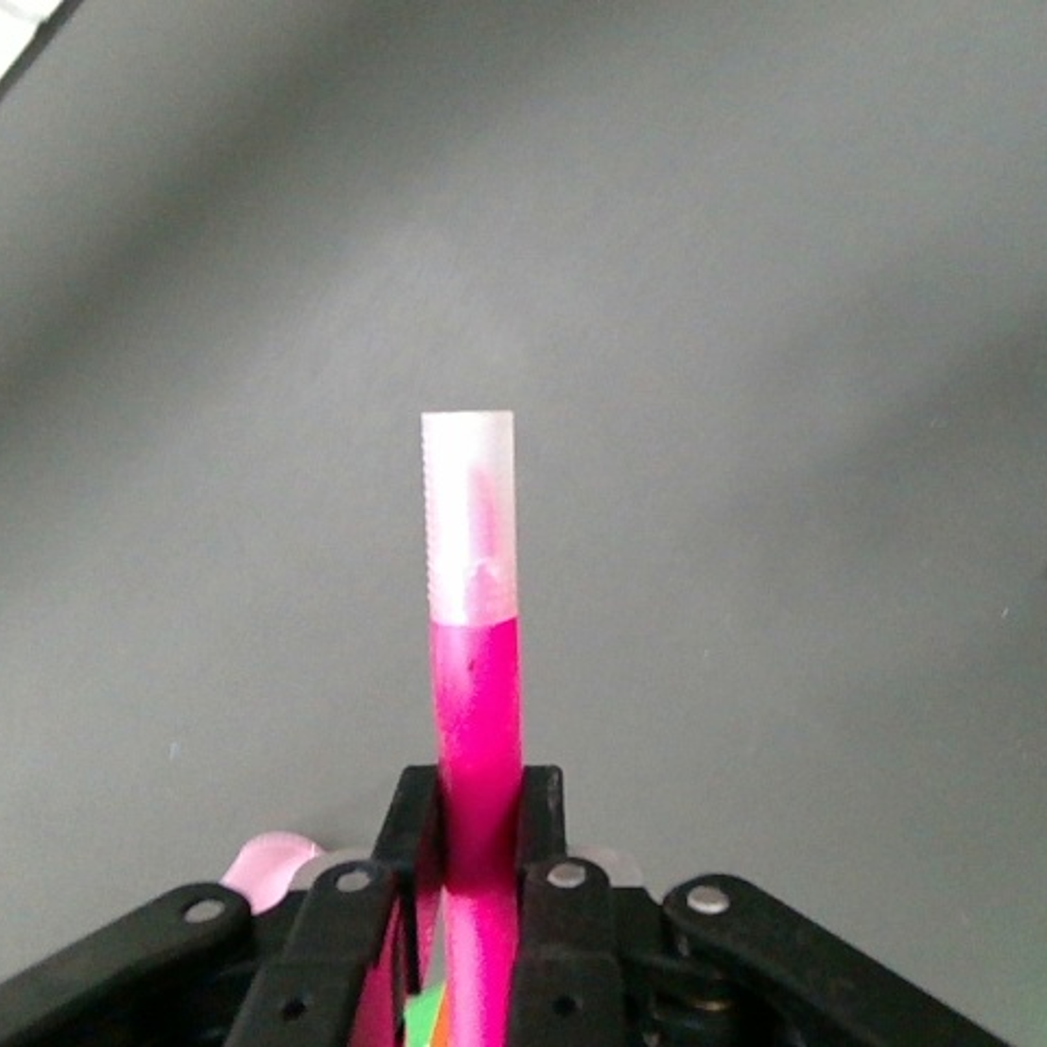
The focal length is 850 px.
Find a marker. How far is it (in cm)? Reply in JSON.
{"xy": [476, 666], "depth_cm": 14.1}
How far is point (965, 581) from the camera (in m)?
0.489
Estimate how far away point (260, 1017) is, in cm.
8.6
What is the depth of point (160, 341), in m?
0.518
